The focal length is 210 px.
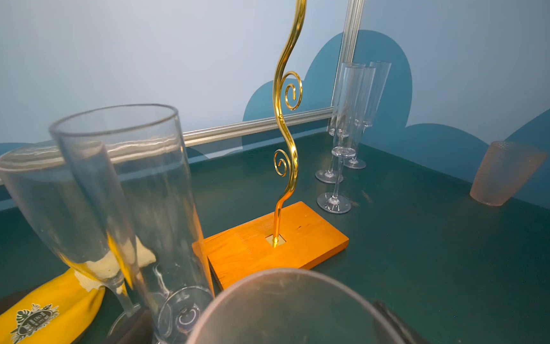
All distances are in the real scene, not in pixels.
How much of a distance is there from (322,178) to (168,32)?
0.458 metres

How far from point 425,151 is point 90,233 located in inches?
31.08

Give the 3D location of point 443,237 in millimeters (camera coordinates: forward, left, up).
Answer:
(399, -298, -110)

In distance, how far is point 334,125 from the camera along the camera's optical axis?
41.8cm

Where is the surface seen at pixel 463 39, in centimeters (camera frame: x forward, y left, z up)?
(57.1, -44.6, 29.4)

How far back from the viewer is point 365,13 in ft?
2.344

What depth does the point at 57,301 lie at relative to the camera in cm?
21.1

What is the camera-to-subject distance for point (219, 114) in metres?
0.602

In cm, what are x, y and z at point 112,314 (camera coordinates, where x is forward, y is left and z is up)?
(23.3, 19.5, -15.9)

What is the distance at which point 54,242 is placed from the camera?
0.396 feet

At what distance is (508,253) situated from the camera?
381mm

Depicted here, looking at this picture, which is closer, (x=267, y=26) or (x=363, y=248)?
(x=363, y=248)

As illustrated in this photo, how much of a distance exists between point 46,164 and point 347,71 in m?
0.370

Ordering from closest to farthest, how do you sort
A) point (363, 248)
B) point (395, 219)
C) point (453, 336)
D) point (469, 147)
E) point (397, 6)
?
point (453, 336) < point (363, 248) < point (395, 219) < point (469, 147) < point (397, 6)

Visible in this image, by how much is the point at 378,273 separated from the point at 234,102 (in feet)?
1.686

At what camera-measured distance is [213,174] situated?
20.27 inches

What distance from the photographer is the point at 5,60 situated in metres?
0.330

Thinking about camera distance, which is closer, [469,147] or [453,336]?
[453,336]

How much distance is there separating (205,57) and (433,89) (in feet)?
1.994

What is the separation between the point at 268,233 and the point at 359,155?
0.450 metres

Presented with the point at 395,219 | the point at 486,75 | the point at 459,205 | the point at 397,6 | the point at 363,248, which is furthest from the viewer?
the point at 397,6

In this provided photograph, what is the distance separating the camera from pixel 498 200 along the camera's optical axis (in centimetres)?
48.6

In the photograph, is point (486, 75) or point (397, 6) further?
point (397, 6)
